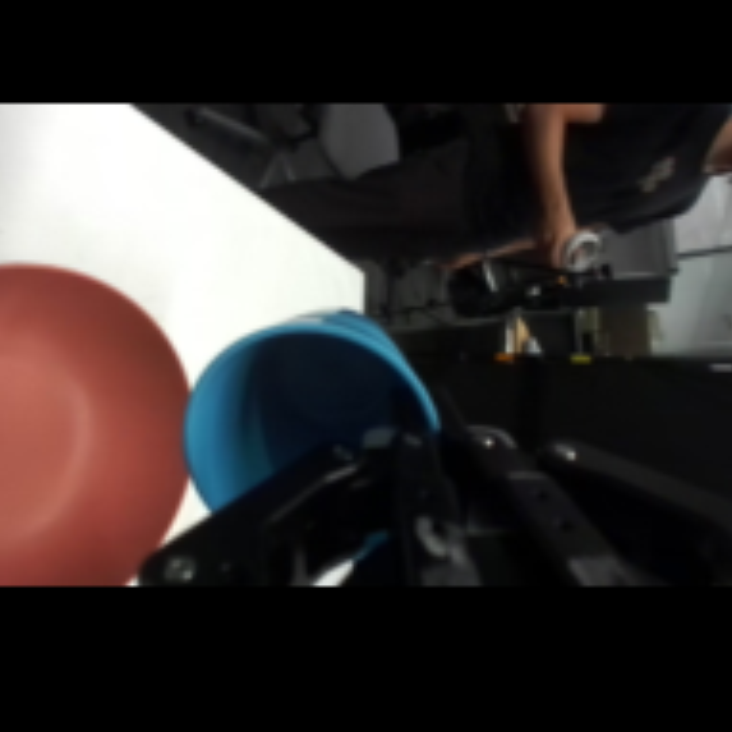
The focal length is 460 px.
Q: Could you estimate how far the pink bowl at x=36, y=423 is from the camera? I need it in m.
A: 0.251 m.
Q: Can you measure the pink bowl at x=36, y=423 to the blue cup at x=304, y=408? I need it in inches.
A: 6.6 in.
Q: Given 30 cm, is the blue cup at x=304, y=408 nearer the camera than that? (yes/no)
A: Yes.
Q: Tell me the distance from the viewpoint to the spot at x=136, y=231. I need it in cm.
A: 32.8 cm.
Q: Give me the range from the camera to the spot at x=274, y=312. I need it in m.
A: 0.465 m.
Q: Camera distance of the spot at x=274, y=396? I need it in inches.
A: 7.4 in.
